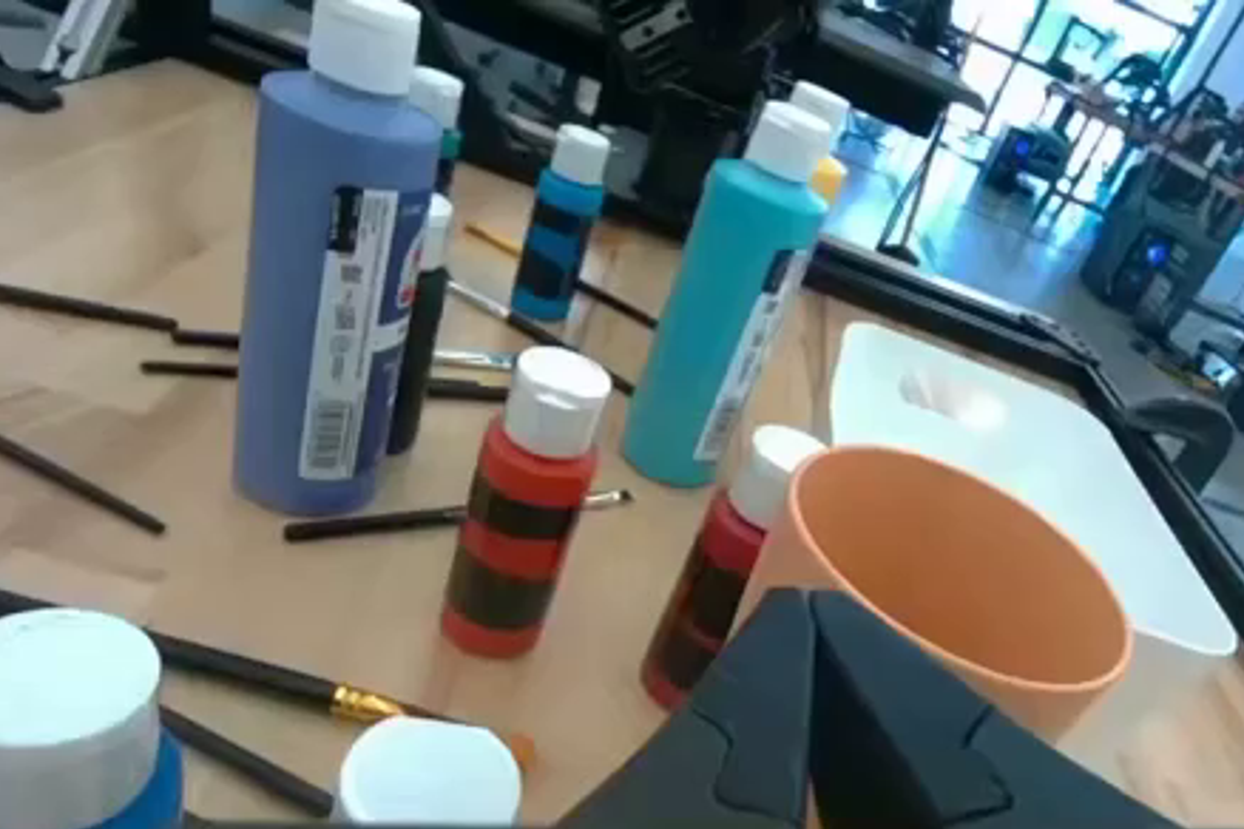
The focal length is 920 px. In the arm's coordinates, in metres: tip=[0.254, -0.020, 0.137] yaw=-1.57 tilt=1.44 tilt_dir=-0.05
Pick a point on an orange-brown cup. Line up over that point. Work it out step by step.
Orange-brown cup: at (898, 535)
Where the gripper would land: below the picture
Error right in the picture ~ 0.041 m
Error up in the picture ~ 0.102 m
Picture right, in the arm's axes = (cos(yaw), sin(yaw)) = (cos(-1.57), sin(-1.57)) = (0.001, -1.000)
Picture up, in the arm's axes = (-sin(yaw), cos(yaw)) = (1.000, 0.001)
Move = error right * picture right + error up * picture up = 0.041 * (0.001, -1.000) + 0.102 * (1.000, 0.001) = (0.102, -0.041) m
Target = tip + move = (0.254, -0.020) + (0.102, -0.041) = (0.356, -0.061) m
Length of the move = sqrt(0.102**2 + (-0.041)**2) = 0.110 m
Lined up to begin with (within 0.02 m)? 0.110 >= 0.02, so no
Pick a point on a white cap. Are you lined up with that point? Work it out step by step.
White cap: at (41, 714)
Where the gripper would land: below the picture
Error right in the picture ~ -0.093 m
Error up in the picture ~ 0.010 m
Picture right, in the arm's axes = (cos(yaw), sin(yaw)) = (cos(-1.57), sin(-1.57)) = (0.001, -1.000)
Picture up, in the arm's axes = (-sin(yaw), cos(yaw)) = (1.000, 0.001)
Move = error right * picture right + error up * picture up = -0.093 * (0.001, -1.000) + 0.010 * (1.000, 0.001) = (0.010, 0.093) m
Target = tip + move = (0.254, -0.020) + (0.010, 0.093) = (0.264, 0.073) m
Length of the move = sqrt(0.010**2 + 0.093**2) = 0.094 m
Lined up (within 0.02 m)? 0.094 >= 0.02, so no
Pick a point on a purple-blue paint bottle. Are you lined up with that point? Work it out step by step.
Purple-blue paint bottle: at (350, 143)
Where the gripper would land: below the picture
Error right in the picture ~ -0.121 m
Error up in the picture ~ 0.182 m
Picture right, in the arm's axes = (cos(yaw), sin(yaw)) = (cos(-1.57), sin(-1.57)) = (0.001, -1.000)
Picture up, in the arm's axes = (-sin(yaw), cos(yaw)) = (1.000, 0.001)
Move = error right * picture right + error up * picture up = -0.121 * (0.001, -1.000) + 0.182 * (1.000, 0.001) = (0.182, 0.121) m
Target = tip + move = (0.254, -0.020) + (0.182, 0.121) = (0.436, 0.101) m
Length of the move = sqrt(0.182**2 + 0.121**2) = 0.219 m
Lined up (within 0.02 m)? 0.219 >= 0.02, so no
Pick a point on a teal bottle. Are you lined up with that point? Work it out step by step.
Teal bottle: at (754, 231)
Where the gripper would land: below the picture
Error right in the picture ~ -0.001 m
Error up in the picture ~ 0.275 m
Picture right, in the arm's axes = (cos(yaw), sin(yaw)) = (cos(-1.57), sin(-1.57)) = (0.001, -1.000)
Picture up, in the arm's axes = (-sin(yaw), cos(yaw)) = (1.000, 0.001)
Move = error right * picture right + error up * picture up = -0.001 * (0.001, -1.000) + 0.275 * (1.000, 0.001) = (0.275, 0.001) m
Target = tip + move = (0.254, -0.020) + (0.275, 0.001) = (0.529, -0.019) m
Length of the move = sqrt(0.275**2 + 0.001**2) = 0.275 m
Lined up (within 0.02 m)? 0.275 >= 0.02, so no
